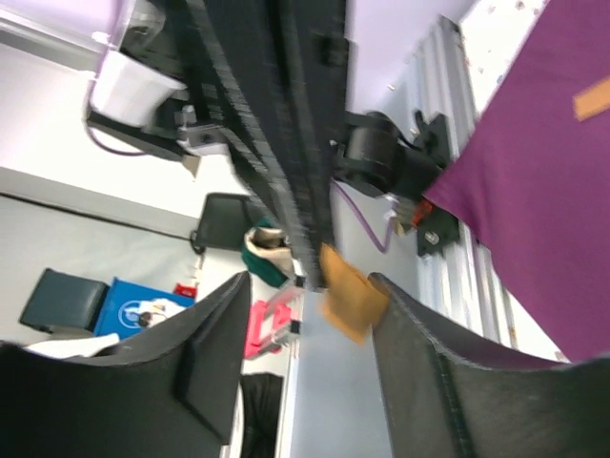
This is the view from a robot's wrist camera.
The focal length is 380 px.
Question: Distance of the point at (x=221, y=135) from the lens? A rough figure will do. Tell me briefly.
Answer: Looking through the camera, the point at (x=221, y=135) is about 0.17 meters away.

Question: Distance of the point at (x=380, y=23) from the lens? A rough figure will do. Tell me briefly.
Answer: Looking through the camera, the point at (x=380, y=23) is about 0.61 meters away.

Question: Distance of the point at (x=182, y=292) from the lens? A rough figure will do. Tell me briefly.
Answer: Looking through the camera, the point at (x=182, y=292) is about 2.37 meters away.

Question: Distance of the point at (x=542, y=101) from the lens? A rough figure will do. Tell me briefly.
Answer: Looking through the camera, the point at (x=542, y=101) is about 0.36 meters away.

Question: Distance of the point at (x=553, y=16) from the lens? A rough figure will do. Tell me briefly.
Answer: Looking through the camera, the point at (x=553, y=16) is about 0.38 meters away.

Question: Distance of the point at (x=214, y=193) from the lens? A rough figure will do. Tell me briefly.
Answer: Looking through the camera, the point at (x=214, y=193) is about 2.53 meters away.

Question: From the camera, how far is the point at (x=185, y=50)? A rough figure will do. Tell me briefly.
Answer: The point at (x=185, y=50) appears at a camera distance of 0.14 meters.

